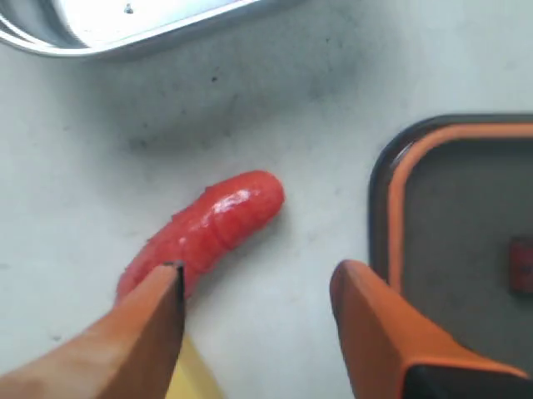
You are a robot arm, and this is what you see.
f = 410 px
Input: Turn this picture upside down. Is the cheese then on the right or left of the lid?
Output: Right.
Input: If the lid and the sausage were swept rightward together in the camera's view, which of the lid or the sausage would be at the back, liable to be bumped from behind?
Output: The sausage.
